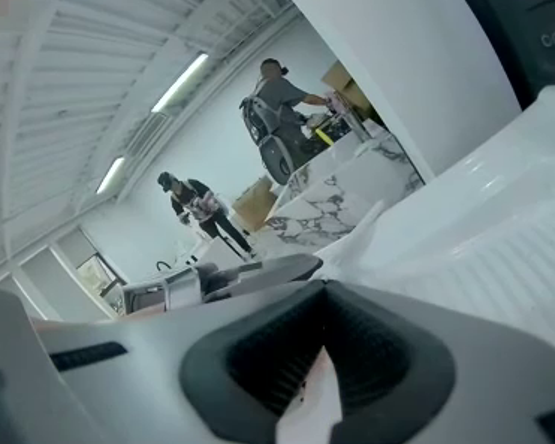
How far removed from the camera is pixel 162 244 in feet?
16.468

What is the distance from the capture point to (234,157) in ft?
13.599

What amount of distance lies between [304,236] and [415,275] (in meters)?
0.485

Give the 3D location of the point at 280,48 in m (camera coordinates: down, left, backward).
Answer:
(-2.891, 0.059, -3.132)

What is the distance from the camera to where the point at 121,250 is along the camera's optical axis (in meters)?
4.904

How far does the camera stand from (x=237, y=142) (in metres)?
4.011

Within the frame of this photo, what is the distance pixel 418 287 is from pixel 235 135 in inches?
165.21

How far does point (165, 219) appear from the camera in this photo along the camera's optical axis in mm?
4794

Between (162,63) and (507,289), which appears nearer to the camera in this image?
(507,289)

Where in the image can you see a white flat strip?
(305, 441)

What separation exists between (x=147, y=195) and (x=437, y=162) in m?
5.314

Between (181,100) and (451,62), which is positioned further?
(181,100)

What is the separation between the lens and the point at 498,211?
15.9 centimetres

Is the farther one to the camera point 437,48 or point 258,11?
point 258,11

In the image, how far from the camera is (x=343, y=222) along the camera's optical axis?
62.8 cm

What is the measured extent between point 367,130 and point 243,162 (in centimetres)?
371.8

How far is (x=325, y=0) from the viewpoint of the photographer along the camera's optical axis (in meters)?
0.248

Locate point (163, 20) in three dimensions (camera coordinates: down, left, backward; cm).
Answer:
(-212.6, 140.3, -183.7)
